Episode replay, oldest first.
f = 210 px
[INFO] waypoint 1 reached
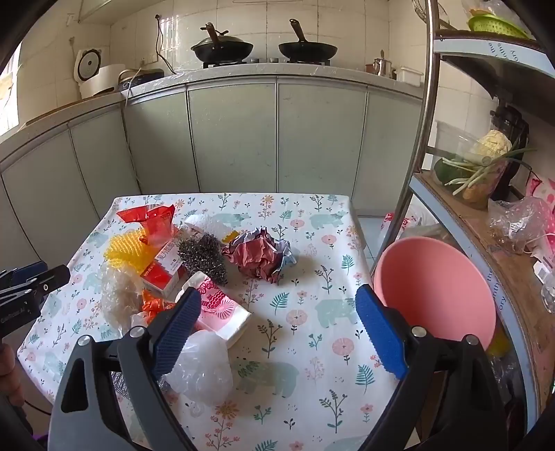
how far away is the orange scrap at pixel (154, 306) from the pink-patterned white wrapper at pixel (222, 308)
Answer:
0.07 m.
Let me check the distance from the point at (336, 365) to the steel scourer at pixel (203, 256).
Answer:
0.18 m.
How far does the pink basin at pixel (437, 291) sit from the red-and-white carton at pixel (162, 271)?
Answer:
0.45 m.
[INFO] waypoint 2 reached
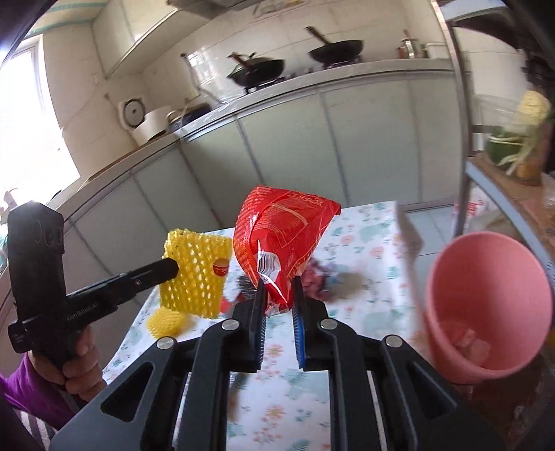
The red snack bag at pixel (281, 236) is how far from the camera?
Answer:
0.12 m.
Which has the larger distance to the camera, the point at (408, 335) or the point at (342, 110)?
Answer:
The point at (342, 110).
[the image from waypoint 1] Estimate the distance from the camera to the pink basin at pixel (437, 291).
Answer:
0.30 m.
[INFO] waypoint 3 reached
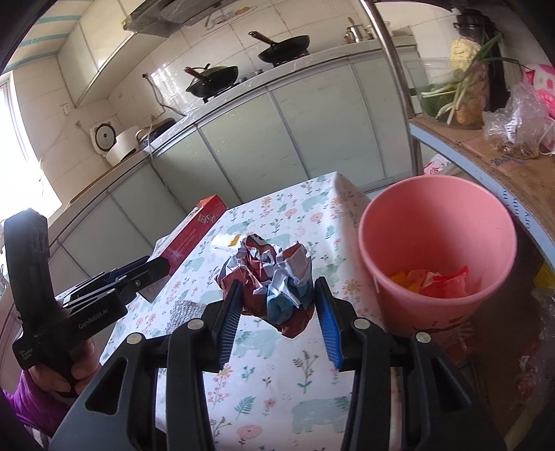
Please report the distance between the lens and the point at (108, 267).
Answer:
0.66 m.
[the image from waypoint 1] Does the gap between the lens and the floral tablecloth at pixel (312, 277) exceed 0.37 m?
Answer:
No.
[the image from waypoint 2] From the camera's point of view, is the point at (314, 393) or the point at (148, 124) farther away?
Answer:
The point at (148, 124).
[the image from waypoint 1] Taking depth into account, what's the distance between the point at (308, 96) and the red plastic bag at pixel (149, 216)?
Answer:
0.81 m.
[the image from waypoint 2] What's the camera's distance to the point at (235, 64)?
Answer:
1.14 m.
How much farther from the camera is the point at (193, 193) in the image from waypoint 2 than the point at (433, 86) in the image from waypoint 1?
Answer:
0.78 m.
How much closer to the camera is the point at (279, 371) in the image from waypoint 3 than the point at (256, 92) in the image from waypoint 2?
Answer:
0.60 m.
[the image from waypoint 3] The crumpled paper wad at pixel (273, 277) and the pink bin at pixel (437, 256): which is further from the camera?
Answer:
The pink bin.
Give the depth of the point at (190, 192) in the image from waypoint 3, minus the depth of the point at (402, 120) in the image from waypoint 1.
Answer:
0.37 m.
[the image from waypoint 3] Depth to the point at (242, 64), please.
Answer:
1.12 m.
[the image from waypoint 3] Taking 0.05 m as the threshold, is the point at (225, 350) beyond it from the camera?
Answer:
Yes.
